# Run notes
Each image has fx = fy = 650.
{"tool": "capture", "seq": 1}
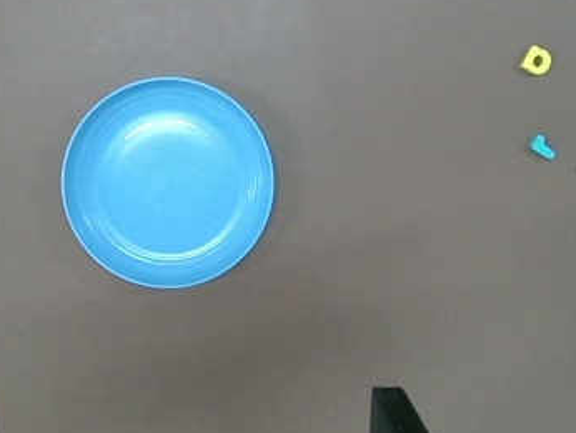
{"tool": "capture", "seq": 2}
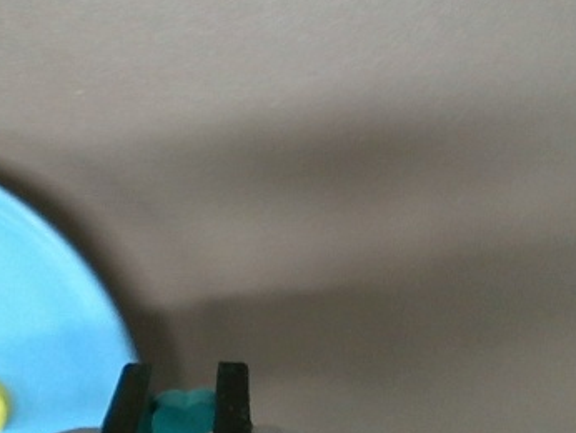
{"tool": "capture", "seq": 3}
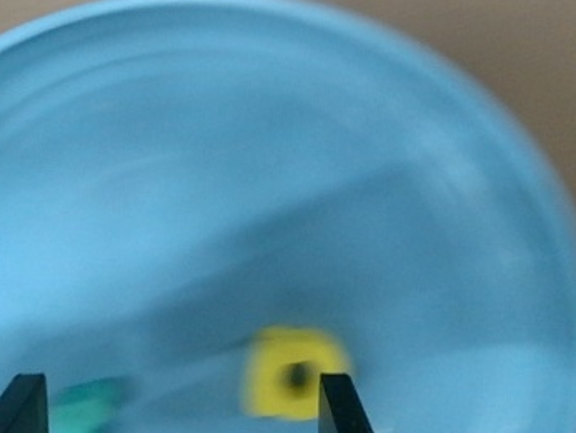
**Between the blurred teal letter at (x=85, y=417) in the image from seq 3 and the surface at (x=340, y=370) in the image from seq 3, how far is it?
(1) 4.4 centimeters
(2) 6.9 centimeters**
(2) 6.9 centimeters

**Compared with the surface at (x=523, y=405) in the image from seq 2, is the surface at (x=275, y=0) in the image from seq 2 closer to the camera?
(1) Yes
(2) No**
(1) Yes

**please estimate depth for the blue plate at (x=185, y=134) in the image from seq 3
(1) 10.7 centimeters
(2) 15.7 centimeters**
(2) 15.7 centimeters

